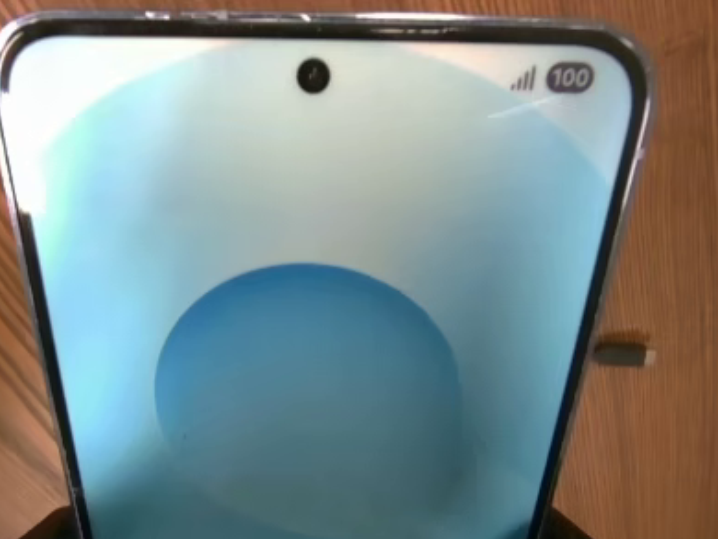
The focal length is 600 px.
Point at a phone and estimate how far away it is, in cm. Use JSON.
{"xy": [321, 190], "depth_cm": 7.0}
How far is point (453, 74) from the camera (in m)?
0.065
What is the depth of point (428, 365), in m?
0.079
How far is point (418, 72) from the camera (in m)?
0.065
